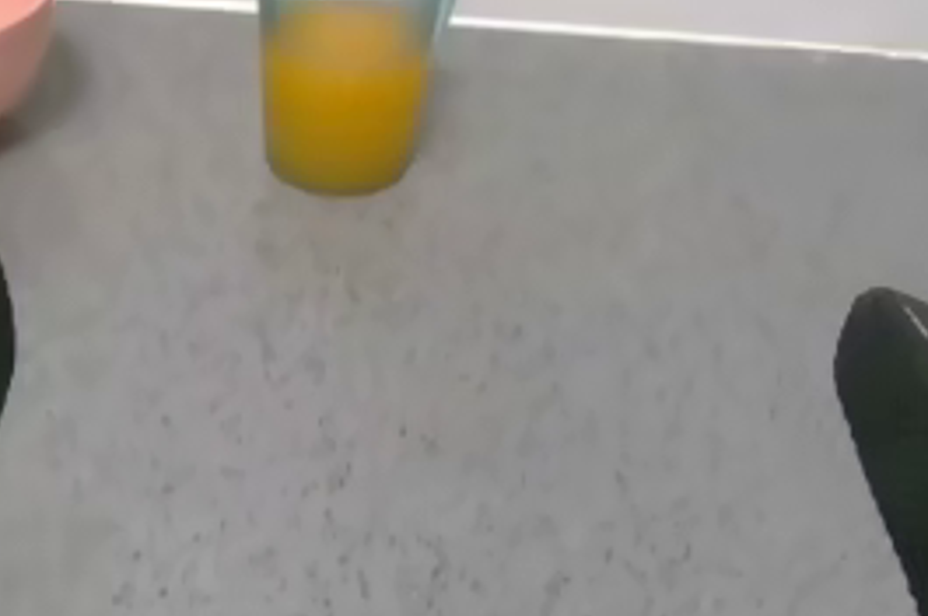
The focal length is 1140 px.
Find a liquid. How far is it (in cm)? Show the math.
Position in the image: (348, 54)
Endpoints: (264, 98), (421, 98)
Size in the image = 421 - 264 = 157 px
True size ≈ 7.1 cm
Depth = focal length × true size / size in the image = 1140 × 7.1 / 157 = 51.6 cm
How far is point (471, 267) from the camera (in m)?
0.51
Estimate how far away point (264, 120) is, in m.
0.54
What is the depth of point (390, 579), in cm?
37.6
